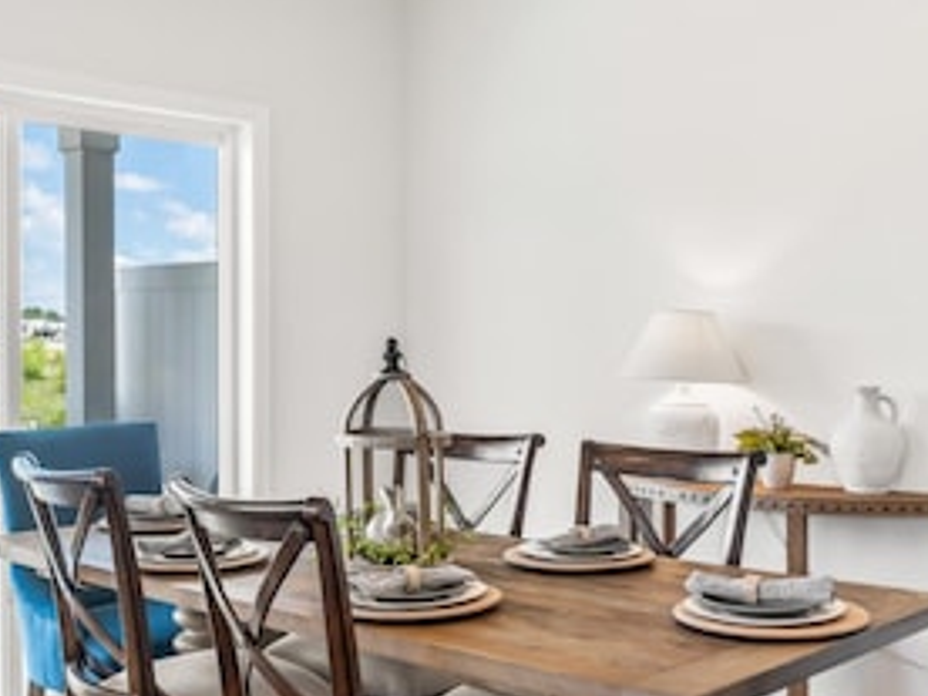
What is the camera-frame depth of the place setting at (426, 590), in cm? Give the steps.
Opposite edges: (348, 595), (501, 592)
Actual size parallel to the image plane: about 28.0 cm
Size in pixels = sqrt((501 - 348)^2 + (595 - 592)^2) = 153 px
Focal length: about 1290 px
Distance from the camera = focal length * actual size / size in pixels = 1290 * 28.0 / 153 = 236.1 cm
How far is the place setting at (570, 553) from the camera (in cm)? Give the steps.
Opposite edges: (502, 555), (656, 556)
Actual size parallel to the image plane: about 33.1 cm
Size in pixels = sqrt((656 - 502)^2 + (556 - 555)^2) = 154 px
Distance from the camera = focal length * actual size / size in pixels = 1290 * 33.1 / 154 = 277.3 cm
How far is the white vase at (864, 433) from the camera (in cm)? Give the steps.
Opposite edges: (868, 385), (868, 494)
Actual size parallel to the image plane: about 30.8 cm
Size in pixels = 494 - 385 = 109 px
Distance from the camera = focal length * actual size / size in pixels = 1290 * 30.8 / 109 = 364.5 cm
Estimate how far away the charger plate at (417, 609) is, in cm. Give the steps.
Opposite edges: (352, 612), (503, 597)
Actual size parallel to the image plane: about 27.1 cm
Size in pixels = sqrt((503 - 352)^2 + (612 - 597)^2) = 152 px
Distance from the camera = focal length * actual size / size in pixels = 1290 * 27.1 / 152 = 230.0 cm
